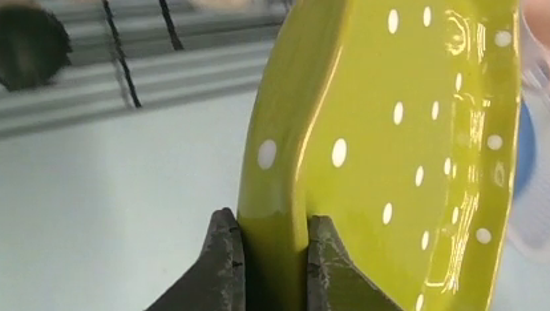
[request] From the camera, how far is point <37, 258>? Tell me briefly.
[reply] Depth: 459 millimeters.
[request] How distant is point <549, 7> from point <318, 79>? Tell me briefly.
[reply] Somewhere around 687 millimeters.
[request] Let me know the depth of point <33, 57>. Tell me briefly.
[reply] 265 millimeters, roughly.
[request] What's the camera's distance to point <522, 219>? Tell me briefly.
[reply] I'd estimate 633 millimeters.
[request] depth from camera for point <549, 142>
Tell me briefly.
[reply] Roughly 744 millimeters.
[request] Point <318, 79> vs point <549, 7>, which is nearer the lens? Tell me briefly.
[reply] Pretty sure it's point <318, 79>.
